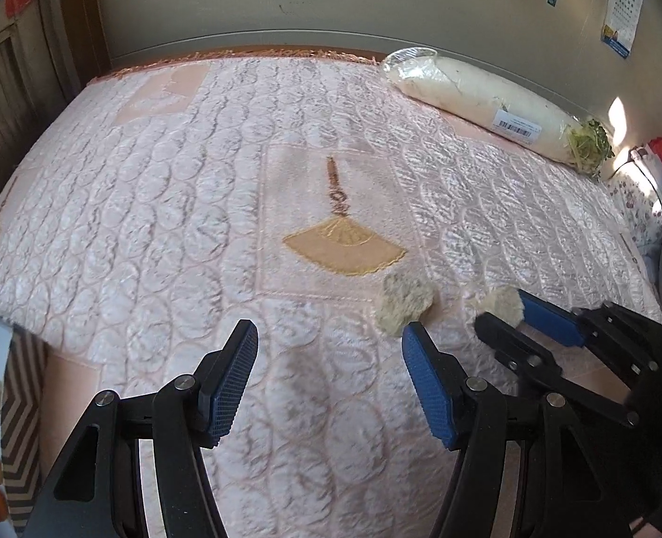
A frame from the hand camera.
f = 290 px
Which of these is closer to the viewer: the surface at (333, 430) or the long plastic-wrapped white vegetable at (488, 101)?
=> surface at (333, 430)
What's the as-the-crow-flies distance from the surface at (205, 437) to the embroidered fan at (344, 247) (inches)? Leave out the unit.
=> 5.3
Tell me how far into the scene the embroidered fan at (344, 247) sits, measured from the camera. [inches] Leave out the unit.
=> 7.0
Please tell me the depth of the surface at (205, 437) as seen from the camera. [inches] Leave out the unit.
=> 2.5
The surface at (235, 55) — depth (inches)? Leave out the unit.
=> 12.7
